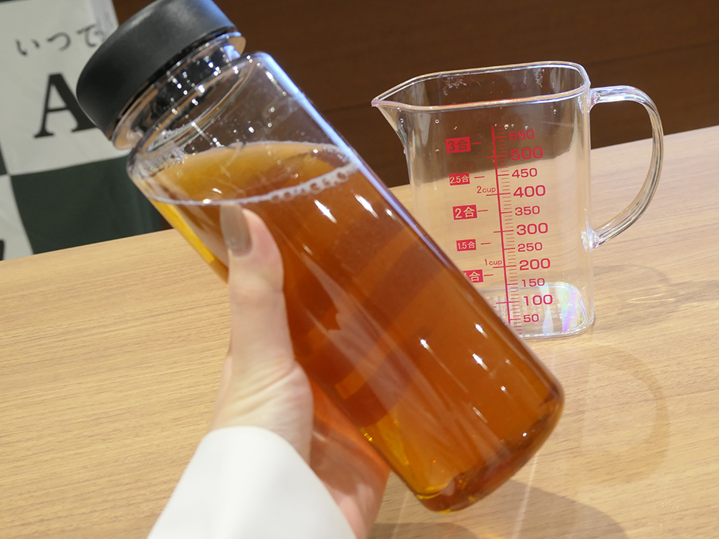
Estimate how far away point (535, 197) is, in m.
0.458
